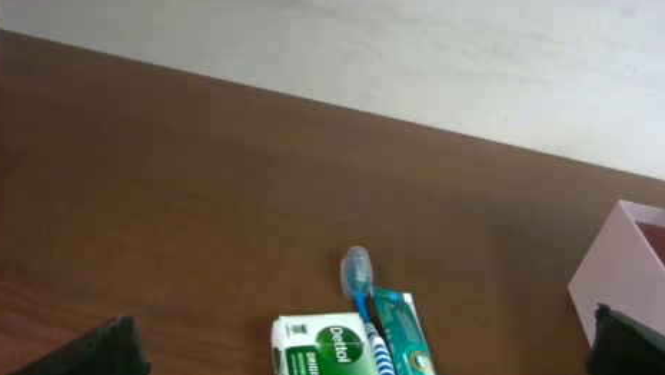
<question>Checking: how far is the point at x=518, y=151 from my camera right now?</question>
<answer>approximately 23.7 inches</answer>
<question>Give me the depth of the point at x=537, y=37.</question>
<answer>approximately 21.1 inches</answer>
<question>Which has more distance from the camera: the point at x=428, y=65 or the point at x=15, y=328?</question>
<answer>the point at x=428, y=65</answer>
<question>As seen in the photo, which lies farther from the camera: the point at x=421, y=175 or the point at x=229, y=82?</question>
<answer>the point at x=229, y=82</answer>
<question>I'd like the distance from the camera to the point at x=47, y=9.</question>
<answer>approximately 24.8 inches</answer>
